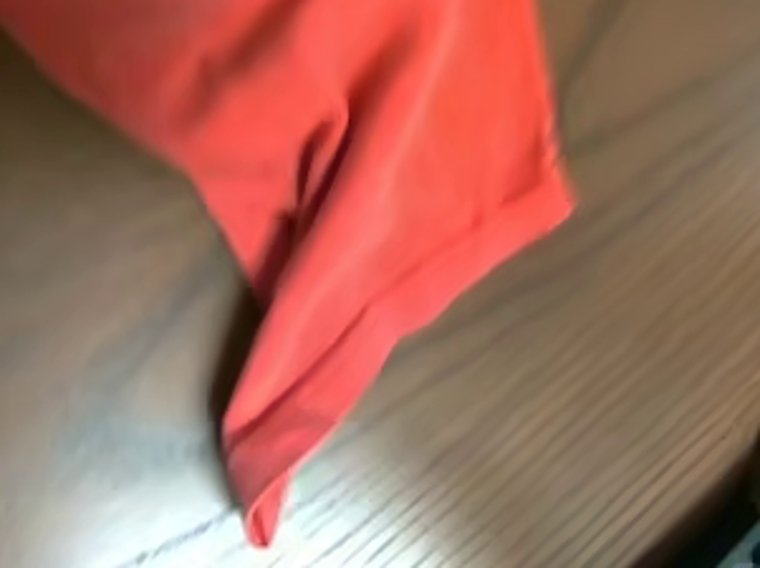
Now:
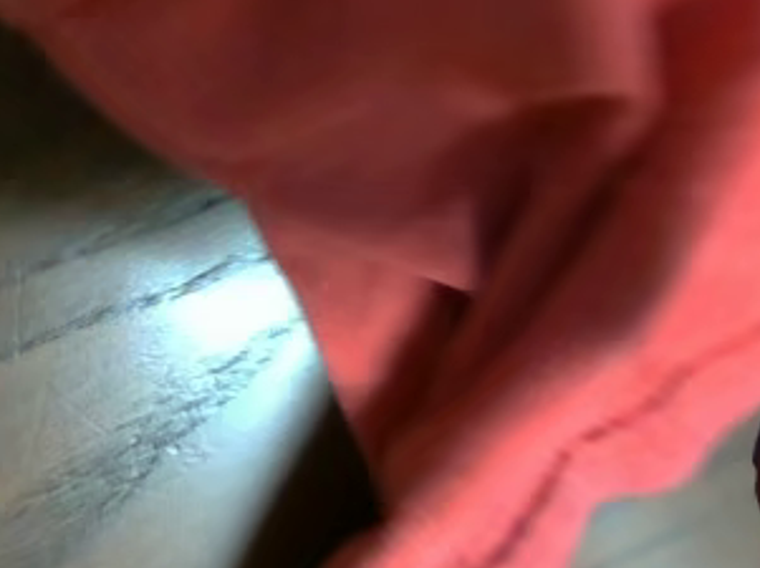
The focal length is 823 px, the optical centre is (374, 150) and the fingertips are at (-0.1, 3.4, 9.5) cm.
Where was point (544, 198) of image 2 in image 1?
[313, 170]
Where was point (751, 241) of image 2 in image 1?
[428, 191]
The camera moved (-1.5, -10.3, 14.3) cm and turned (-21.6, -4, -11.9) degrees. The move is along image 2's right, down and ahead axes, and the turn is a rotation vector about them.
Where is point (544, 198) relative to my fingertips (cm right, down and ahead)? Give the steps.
In image 1: (313, 170)
Lens distortion: small
With the camera's turn undone = (313, 170) rotated by (21.6, 4, 11.9) degrees = (400, -158)
Parallax in y = -158 - 198 = -356 px
Pixels from centre = -158 - 150 = -308 px
Depth = (focal length * move down - pixels from centre * move ahead) / parallax = (823 * (-10.3) - (-308) * 14.3) / (-356) = (-8476.9 - (-4404.4)) / (-356) = -4072.5 / (-356) = 11.4 cm
Right of the camera = (x - centre x) * depth / focal length = (544 - 374) * 11.4 / 823 = 2.4 cm
Down from the camera = (y - centre y) * depth / focal length = (198 - 150) * 11.4 / 823 = 0.7 cm
Offset = (right, down, depth) - fingertips = (2.4, 0.7, 11.4) - (-0.1, 3.4, 9.5) = (2.5, -2.7, 1.9) cm
If I closed now, would that point be between the fingertips? no
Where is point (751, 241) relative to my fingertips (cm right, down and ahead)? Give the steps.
In image 1: (428, 191)
Lens distortion: small
With the camera's turn undone = (428, 191) rotated by (21.6, 4, 11.9) degrees = (514, -110)
Parallax in y = -110 - 241 = -351 px
Pixels from centre = -110 - 150 = -260 px
Depth = (focal length * move down - pixels from centre * move ahead) / parallax = (823 * (-10.3) - (-260) * 14.3) / (-351) = (-8476.9 - (-3718)) / (-351) = -4758.9 / (-351) = 13.6 cm
Right of the camera = (x - centre x) * depth / focal length = (751 - 374) * 13.6 / 823 = 6.2 cm
Down from the camera = (y - centre y) * depth / focal length = (241 - 150) * 13.6 / 823 = 1.5 cm
Offset = (right, down, depth) - fingertips = (6.2, 1.5, 13.6) - (-0.1, 3.4, 9.5) = (6.3, -1.9, 4.1) cm
If I closed now, would that point be between the fingertips? no
